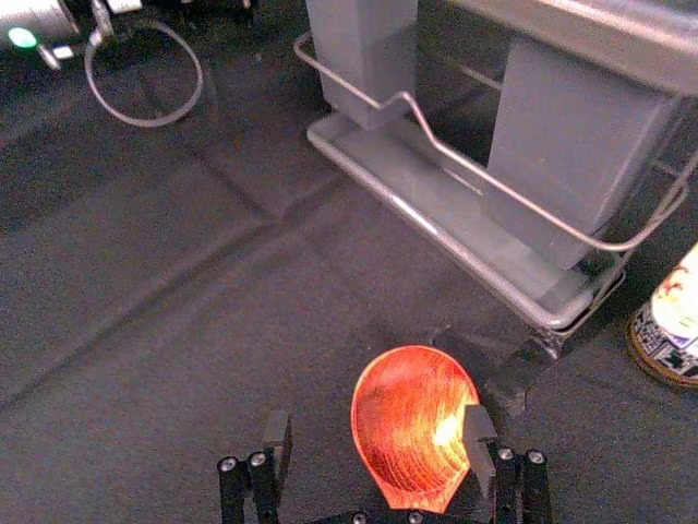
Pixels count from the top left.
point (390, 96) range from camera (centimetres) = 27.7
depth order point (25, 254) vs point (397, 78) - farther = point (25, 254)
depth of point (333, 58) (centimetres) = 27.6
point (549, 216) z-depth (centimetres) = 19.0
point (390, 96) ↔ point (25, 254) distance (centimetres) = 29.5
